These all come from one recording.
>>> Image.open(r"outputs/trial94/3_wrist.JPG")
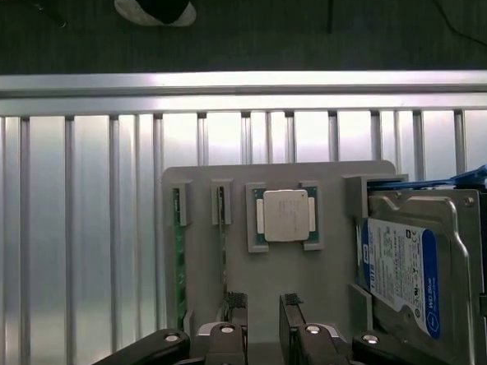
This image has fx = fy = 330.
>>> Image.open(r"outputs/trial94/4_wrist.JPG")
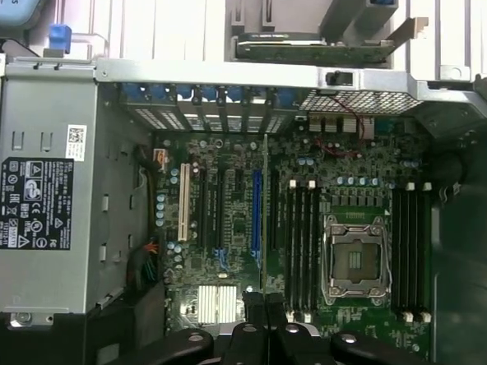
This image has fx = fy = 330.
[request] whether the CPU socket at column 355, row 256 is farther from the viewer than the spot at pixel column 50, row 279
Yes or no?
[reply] Yes.
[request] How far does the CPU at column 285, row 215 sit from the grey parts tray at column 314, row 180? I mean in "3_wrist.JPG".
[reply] Straight line: 4.4 cm.
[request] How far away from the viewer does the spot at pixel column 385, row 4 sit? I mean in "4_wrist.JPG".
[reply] About 36.5 cm from the camera.
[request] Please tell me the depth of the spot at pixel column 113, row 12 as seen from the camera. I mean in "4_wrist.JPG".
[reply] Depth: 40.2 cm.
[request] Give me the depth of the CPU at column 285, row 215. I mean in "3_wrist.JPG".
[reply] The CPU at column 285, row 215 sits about 27.1 cm away.
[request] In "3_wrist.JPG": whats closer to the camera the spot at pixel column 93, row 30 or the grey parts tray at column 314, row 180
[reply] The grey parts tray at column 314, row 180 is the nearer one.
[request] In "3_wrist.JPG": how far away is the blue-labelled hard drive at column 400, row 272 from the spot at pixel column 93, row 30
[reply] ~129.3 cm
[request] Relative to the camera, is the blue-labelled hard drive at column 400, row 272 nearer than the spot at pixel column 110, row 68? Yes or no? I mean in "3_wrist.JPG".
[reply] Yes.
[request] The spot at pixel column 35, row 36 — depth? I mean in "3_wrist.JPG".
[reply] About 114.3 cm.
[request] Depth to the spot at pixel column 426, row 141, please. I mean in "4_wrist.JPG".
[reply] That's 38.1 cm.
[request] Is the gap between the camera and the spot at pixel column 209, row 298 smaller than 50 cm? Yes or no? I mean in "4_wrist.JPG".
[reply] Yes.
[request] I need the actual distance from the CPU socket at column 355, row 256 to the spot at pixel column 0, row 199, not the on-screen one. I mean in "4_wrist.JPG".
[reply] 33.9 cm
